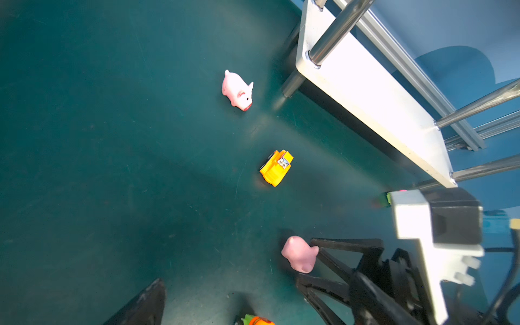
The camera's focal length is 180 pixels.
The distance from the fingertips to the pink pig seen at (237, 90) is 21 centimetres.
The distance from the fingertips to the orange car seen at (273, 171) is 15 centimetres.
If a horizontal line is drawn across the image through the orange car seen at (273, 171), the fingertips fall below it.
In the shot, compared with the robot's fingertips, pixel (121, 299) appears lower.
